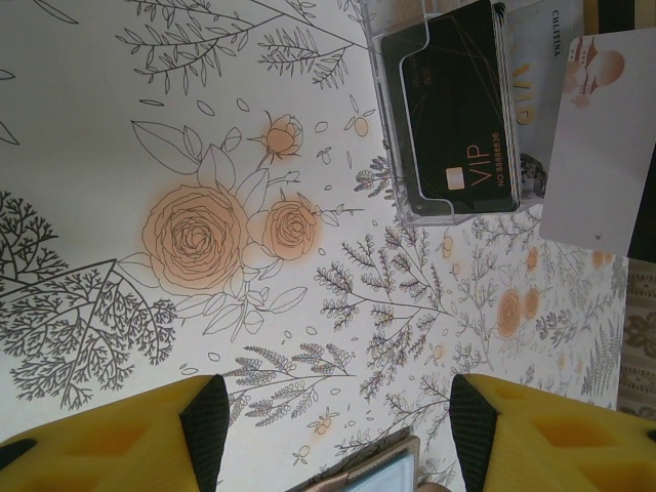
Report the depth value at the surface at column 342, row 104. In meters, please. The depth is 0.189 m.
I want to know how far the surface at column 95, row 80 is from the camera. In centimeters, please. Estimated at 12.3 cm.
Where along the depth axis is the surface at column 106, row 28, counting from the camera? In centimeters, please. I'd say 12.4 cm.
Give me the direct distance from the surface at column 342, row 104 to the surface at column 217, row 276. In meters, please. That's roughly 0.099 m.
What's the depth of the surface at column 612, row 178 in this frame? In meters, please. I'd say 0.164 m.
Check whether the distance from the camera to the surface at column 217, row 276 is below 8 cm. No
